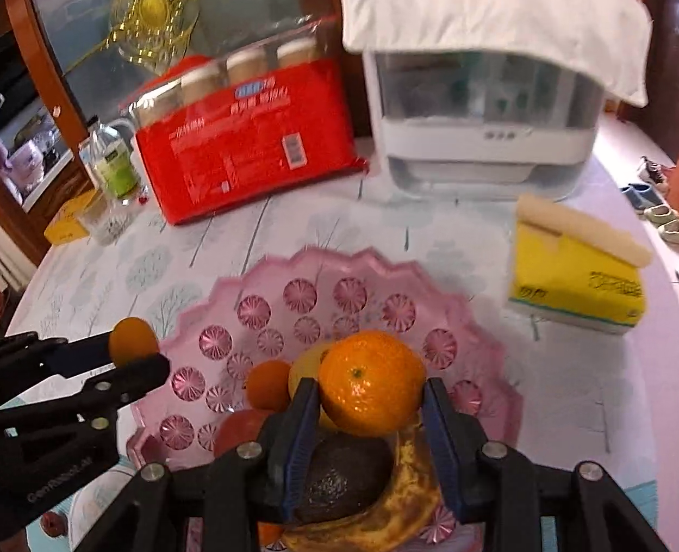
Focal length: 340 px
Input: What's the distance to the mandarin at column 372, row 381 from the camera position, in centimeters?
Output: about 10.6 centimeters
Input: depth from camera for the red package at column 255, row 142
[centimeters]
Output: about 38.8 centimeters
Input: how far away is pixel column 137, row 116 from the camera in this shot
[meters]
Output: about 0.365 meters
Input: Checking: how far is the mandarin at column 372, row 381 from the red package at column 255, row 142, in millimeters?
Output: about 367 millimeters
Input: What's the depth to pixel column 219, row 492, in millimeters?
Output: about 60 millimeters
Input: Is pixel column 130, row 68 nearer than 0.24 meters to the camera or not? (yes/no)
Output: no
